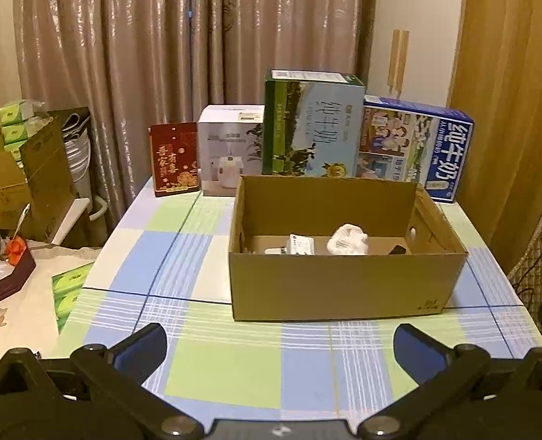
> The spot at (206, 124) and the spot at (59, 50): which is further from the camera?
The spot at (59, 50).
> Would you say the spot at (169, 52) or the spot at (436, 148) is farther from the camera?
The spot at (169, 52).
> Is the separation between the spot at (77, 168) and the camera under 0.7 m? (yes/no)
No.
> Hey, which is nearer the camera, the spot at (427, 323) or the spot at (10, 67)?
The spot at (427, 323).
